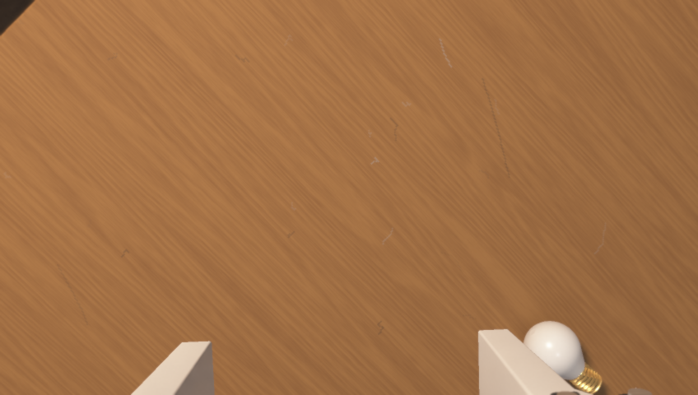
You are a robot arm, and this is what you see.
**Question:** Tell me the sideways offset of the bulb near <562, 354> relative to the end effector. [cm] Number only. Positive means right.
**Answer:** 9.7

**Question:** fingers to point <100, 113> how far
[cm] Number only.
**Answer:** 16.8

**Question:** How far should you strafe to line up with point <90, 107> in cm? Number only. Positive means right.
**Answer:** -11.6

**Question:** How far away from the fingertips is point <268, 256> in cm? Number only.
**Answer:** 10.3

**Question:** What's the z-distance of the bulb near <562, 354> from the camera in cm? Number only.
**Answer:** 24.4

**Question:** Along the approach vector, what's the offset from the TCP to point <90, 107> in cm? Number only.
**Answer:** 9.1

